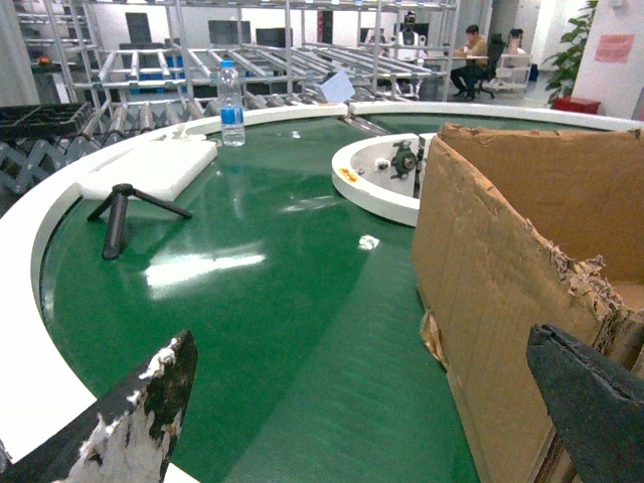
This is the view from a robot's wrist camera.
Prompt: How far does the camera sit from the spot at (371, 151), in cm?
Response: 101.0 centimeters

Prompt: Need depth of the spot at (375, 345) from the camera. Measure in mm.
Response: 428 millimeters

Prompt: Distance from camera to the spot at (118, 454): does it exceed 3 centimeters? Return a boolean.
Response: True

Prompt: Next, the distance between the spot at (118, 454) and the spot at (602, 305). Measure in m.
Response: 0.172 meters

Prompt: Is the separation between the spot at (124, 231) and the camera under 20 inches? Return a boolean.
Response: False

